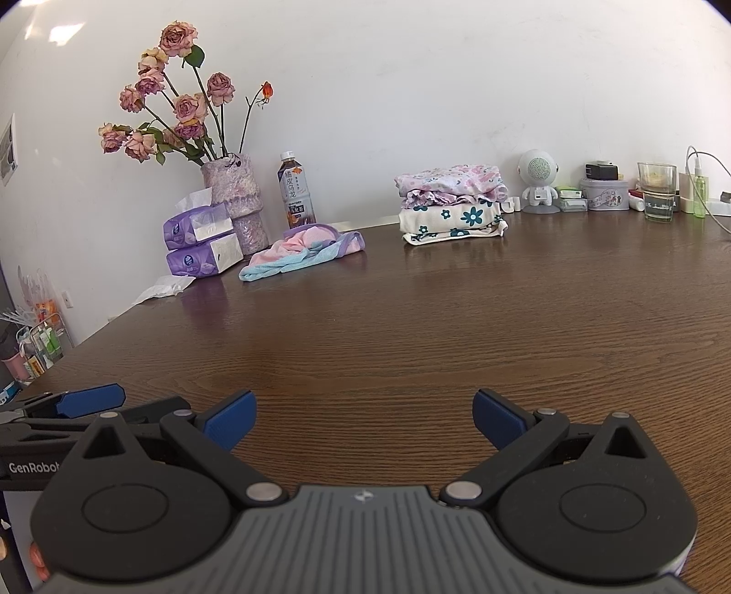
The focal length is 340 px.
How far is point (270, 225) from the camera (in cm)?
82.3
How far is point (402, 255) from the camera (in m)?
0.50
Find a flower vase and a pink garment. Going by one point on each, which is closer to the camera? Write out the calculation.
Flower vase: at (229, 178), depth ≈ 68.5 cm
Pink garment: at (305, 238), depth ≈ 61.7 cm
Depths: 61.7 < 68.5
Closer: pink garment
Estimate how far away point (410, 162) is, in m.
0.70
